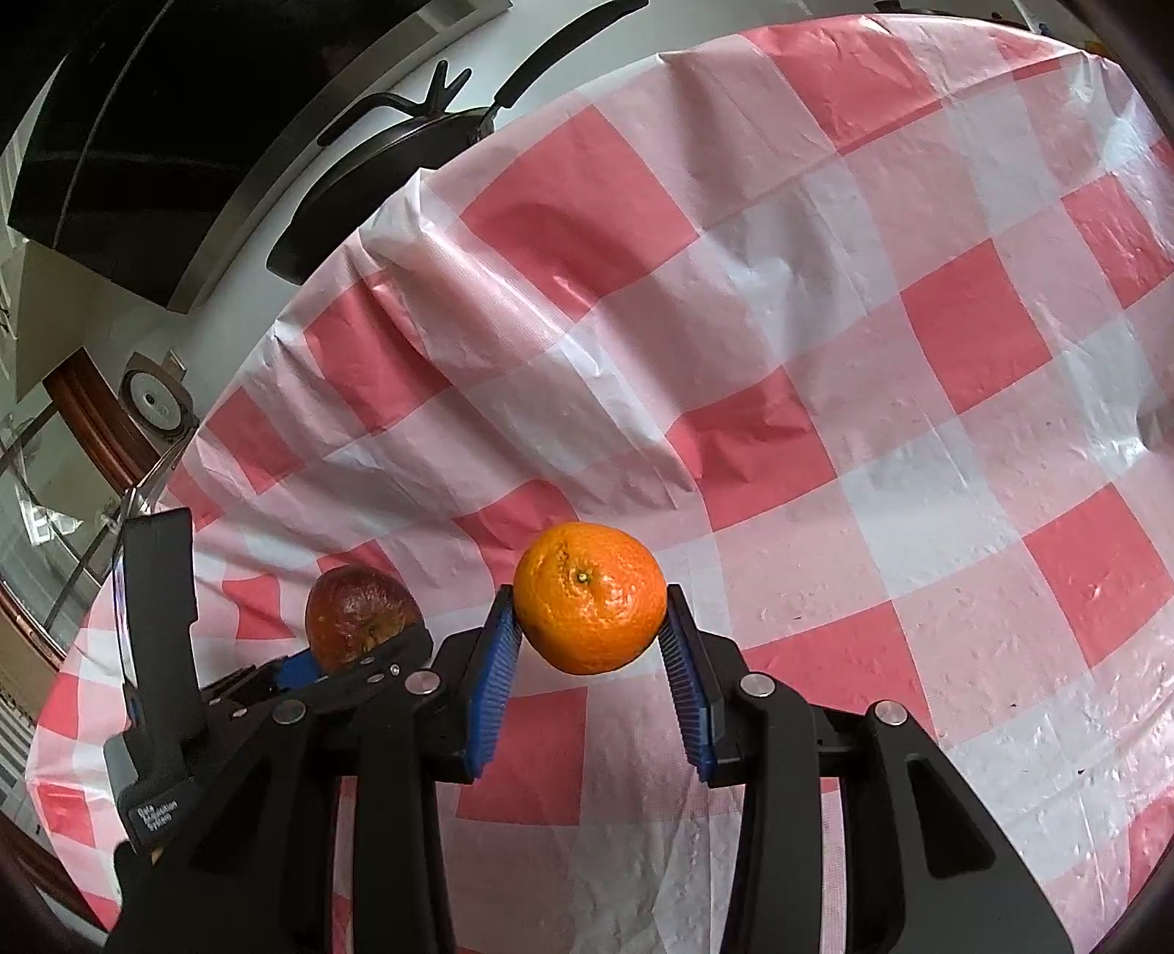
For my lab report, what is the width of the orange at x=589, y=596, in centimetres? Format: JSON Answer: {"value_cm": 3.7}
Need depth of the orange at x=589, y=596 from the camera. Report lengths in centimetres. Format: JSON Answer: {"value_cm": 9.7}
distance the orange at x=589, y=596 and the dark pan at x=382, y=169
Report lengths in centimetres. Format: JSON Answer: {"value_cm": 41.2}
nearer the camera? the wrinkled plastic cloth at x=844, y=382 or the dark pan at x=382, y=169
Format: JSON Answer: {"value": "wrinkled plastic cloth"}
